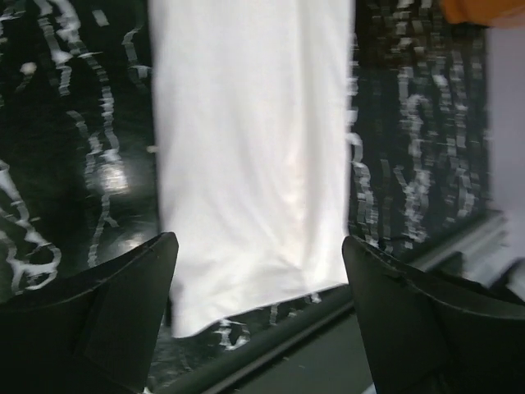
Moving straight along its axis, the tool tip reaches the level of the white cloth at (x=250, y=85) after 18.0 centimeters.
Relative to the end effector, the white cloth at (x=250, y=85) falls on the left.
